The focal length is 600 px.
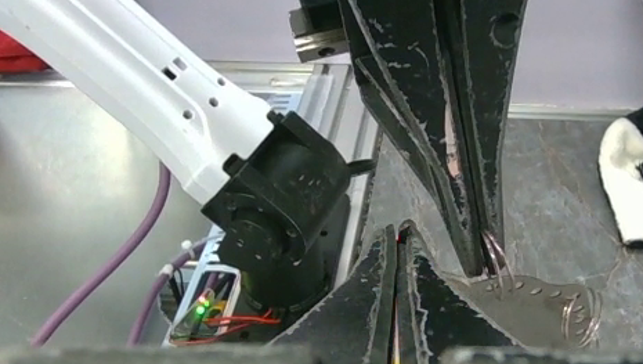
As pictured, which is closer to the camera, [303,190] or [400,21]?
[400,21]

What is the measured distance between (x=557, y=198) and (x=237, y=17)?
0.403 m

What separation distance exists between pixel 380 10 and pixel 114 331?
0.407 m

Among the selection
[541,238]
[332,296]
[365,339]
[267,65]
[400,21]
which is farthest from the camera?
[267,65]

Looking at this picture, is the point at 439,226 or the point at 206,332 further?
the point at 439,226

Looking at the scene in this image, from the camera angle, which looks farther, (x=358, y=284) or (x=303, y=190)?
(x=303, y=190)

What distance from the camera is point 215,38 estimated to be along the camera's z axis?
2.335ft

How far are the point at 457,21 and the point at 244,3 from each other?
55.9cm

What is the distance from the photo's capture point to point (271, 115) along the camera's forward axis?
1.270 ft

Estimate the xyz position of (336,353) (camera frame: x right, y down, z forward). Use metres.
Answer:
(0.002, 0.021, 0.075)

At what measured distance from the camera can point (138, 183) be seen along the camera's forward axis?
1.945 ft

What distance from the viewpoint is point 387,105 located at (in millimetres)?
202

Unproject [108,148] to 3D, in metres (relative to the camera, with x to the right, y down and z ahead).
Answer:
(-0.211, -0.034, 0.634)

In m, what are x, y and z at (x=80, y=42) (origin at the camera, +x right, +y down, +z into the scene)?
(-0.132, -0.078, 0.352)

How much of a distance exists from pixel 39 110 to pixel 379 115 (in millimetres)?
591

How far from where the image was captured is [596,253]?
0.464m

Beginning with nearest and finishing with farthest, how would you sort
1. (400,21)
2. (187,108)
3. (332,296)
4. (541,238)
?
(332,296) → (400,21) → (187,108) → (541,238)

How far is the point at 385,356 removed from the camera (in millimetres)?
75

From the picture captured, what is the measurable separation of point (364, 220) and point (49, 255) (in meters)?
0.268

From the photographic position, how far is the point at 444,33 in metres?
0.150

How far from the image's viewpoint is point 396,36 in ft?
0.478

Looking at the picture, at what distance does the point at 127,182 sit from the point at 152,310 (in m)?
0.158

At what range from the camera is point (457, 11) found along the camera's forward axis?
145 mm
